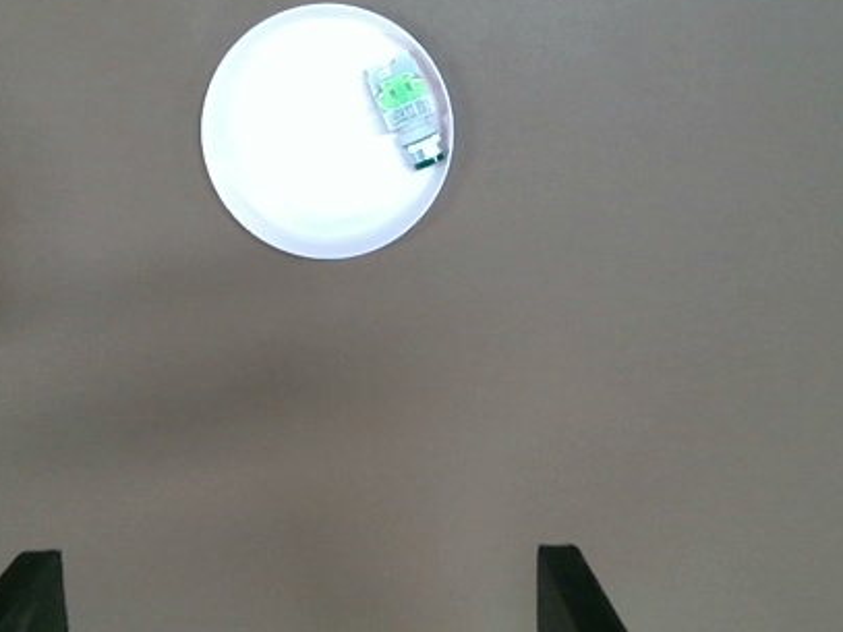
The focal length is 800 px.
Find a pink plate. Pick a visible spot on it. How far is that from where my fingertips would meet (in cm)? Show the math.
Where the fingertips would meet: at (301, 562), depth: about 16.4 cm
Pink plate: at (286, 166), depth: about 60.2 cm
Forward = object depth - fingertip depth = 60.2 - 16.4 = 43.8 cm
Right of the fingertips: about -4.0 cm
Down from the fingertips: about -13.8 cm
Straight-line distance = sqrt(forward^2 + right^2 + down^2) = sqrt(43.8^2 + (-4.0)^2 + (-13.8)^2) = 46.1 cm
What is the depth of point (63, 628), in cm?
15.2
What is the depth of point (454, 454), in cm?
64.8
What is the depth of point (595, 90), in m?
0.589
